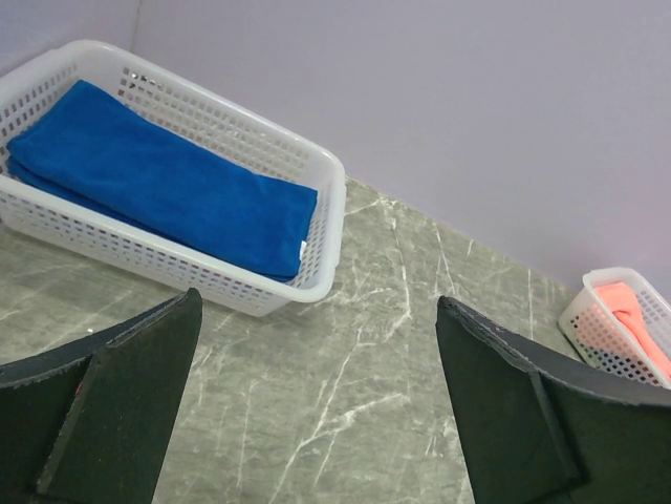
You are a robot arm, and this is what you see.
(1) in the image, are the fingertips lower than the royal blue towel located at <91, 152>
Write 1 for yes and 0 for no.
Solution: 1
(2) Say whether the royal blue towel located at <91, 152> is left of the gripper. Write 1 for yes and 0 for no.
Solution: 1
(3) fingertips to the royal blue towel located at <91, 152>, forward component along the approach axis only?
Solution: About 26.7 cm
